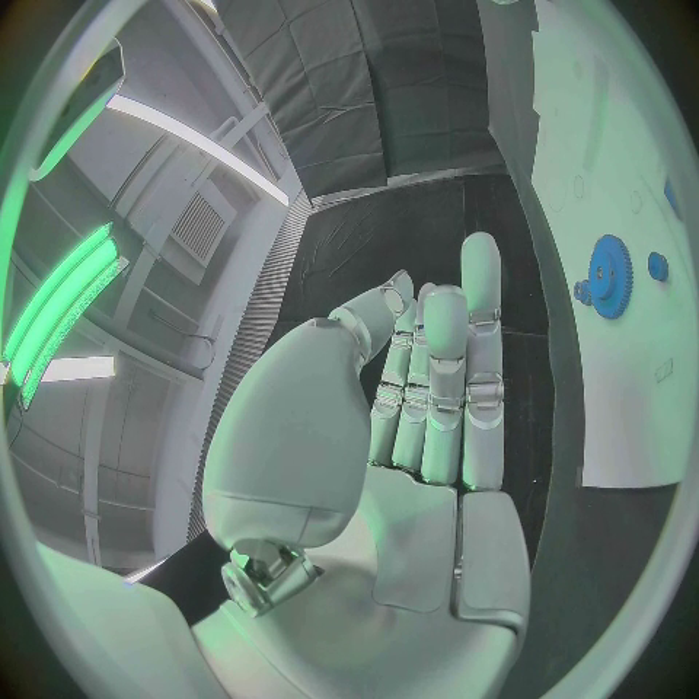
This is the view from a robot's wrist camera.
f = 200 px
The camera sees the spot at pixel (223, 273) at a depth of 1.50 m.
The spot at pixel (219, 348) sits 1.21 m from the camera.
Measured from the camera, the closer of the spot at pixel (280, 220) and the spot at pixel (246, 297) is the spot at pixel (246, 297).
